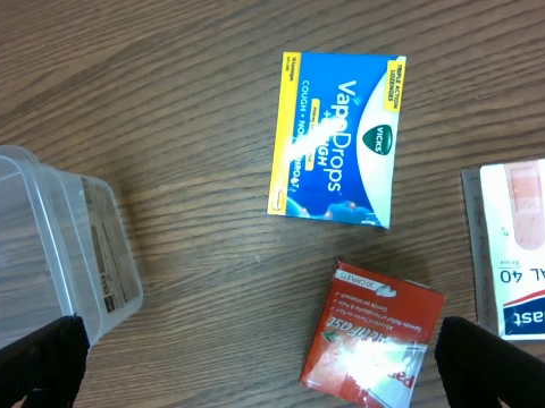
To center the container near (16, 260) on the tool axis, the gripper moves 20 cm to the left and 10 cm down.
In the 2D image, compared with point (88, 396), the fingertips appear higher.
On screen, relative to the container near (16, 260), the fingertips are lower.
